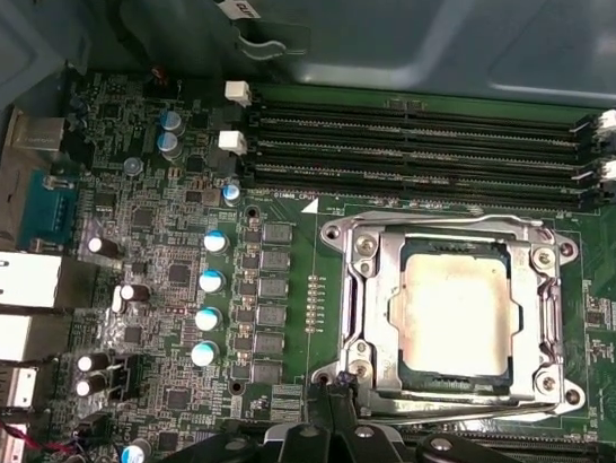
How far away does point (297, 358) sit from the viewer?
0.557 feet

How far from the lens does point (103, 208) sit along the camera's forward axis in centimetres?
17.7

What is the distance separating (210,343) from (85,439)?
5.0 cm

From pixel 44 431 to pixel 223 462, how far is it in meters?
0.106

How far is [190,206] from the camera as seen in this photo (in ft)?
0.585

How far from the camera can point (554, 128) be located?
187 millimetres

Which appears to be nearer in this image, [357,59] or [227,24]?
[227,24]

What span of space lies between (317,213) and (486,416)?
9.9cm

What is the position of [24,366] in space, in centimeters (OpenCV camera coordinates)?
(-9.7, 4.6, 15.1)

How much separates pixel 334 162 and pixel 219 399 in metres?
0.101

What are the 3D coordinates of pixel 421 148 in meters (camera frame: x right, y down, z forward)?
(0.046, -0.034, 0.183)

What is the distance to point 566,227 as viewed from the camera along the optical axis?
0.183 metres

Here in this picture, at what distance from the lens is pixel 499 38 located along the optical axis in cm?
15.4

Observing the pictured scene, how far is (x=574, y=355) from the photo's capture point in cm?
17.4

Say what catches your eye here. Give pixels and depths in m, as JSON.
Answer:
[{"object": "green motherboard", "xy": [282, 284], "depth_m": 0.168}, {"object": "cpu", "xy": [447, 314], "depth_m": 0.167}]

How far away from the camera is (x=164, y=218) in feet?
0.581

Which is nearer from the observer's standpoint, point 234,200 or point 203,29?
point 203,29
